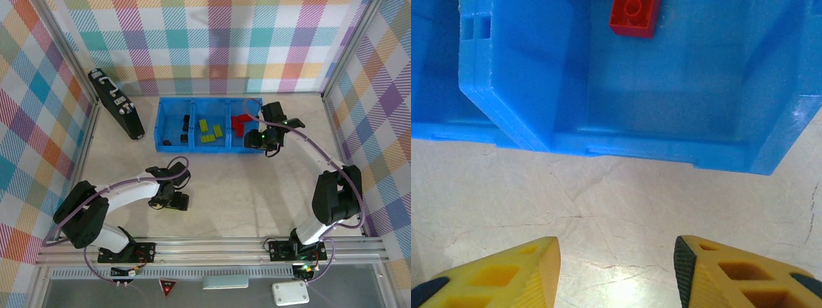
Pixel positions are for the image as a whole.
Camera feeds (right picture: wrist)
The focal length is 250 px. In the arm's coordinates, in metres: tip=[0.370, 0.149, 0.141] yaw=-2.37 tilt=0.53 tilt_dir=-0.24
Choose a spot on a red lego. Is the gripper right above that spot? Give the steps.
Red lego: at (634, 16)
Where the gripper would land: (661, 193)
Offset right in the image ~ -0.015 m
Offset up in the image ~ 0.138 m
Image right, in the arm's axes = (cos(yaw), sin(yaw)) = (cos(-2.37), sin(-2.37)) = (-0.717, -0.697)
Image up, in the arm's axes = (-sin(yaw), cos(yaw)) = (0.697, -0.717)
Move = offset right * image right + offset up * image up = -0.015 * (-0.717, -0.697) + 0.138 * (0.697, -0.717) = (0.107, -0.088) m
Goal = tip + move = (0.370, 0.149) + (0.107, -0.088) = (0.477, 0.061) m
Distance to move = sqrt(0.107**2 + (-0.088)**2) = 0.139 m
Lined up (within 0.02 m)? 0.139 >= 0.02, so no
